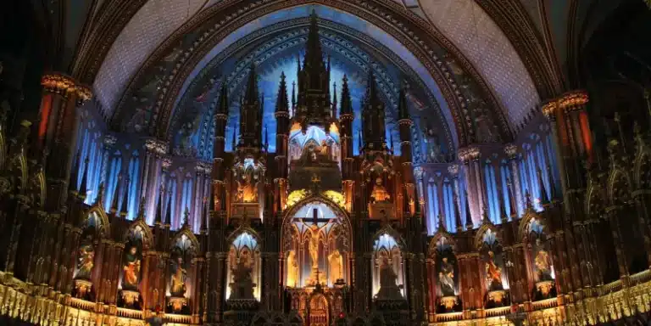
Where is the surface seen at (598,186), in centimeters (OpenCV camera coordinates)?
(1011, 86, 2295)

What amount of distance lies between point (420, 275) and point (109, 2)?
17514mm

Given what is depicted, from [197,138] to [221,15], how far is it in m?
6.56

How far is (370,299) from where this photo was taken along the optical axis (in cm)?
2631

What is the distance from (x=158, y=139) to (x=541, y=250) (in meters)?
17.6

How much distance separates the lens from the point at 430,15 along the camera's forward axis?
31953 millimetres

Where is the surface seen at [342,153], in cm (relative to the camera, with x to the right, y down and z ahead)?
(79, -46, 2948)

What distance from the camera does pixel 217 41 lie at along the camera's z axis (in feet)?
105

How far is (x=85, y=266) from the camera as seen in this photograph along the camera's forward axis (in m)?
23.7

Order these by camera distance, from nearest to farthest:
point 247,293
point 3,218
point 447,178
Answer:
point 3,218 → point 247,293 → point 447,178

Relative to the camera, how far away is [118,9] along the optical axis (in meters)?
26.2

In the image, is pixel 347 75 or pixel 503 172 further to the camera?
pixel 347 75

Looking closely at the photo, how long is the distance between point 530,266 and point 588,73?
30.8ft

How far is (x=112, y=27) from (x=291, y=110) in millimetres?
10741

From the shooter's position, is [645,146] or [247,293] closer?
[645,146]

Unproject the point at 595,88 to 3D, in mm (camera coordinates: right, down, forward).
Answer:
(12214, -3355, 28000)

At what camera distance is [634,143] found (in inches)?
847

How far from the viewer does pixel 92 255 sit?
950 inches

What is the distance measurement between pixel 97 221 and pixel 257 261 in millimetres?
6898

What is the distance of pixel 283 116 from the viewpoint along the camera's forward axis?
30156 millimetres

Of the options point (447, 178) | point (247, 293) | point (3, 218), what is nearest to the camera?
point (3, 218)

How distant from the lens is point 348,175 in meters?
28.8

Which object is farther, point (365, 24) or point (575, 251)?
point (365, 24)
